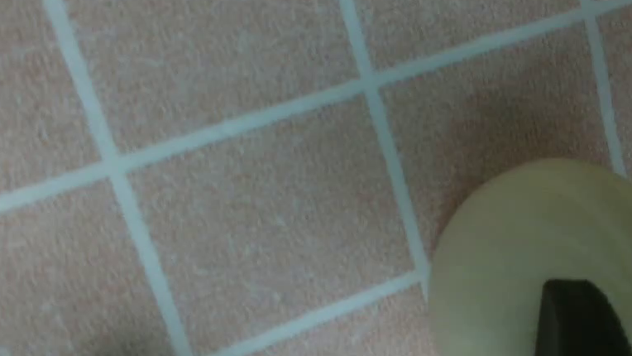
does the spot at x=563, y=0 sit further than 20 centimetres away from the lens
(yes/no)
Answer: No.
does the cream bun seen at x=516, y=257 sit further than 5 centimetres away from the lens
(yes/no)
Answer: Yes.
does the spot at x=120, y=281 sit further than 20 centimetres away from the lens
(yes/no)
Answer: No.
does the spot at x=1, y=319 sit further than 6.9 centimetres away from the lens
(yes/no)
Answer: Yes.
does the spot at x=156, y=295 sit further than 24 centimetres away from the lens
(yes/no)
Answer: No.
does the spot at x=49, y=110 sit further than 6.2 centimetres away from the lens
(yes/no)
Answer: Yes.
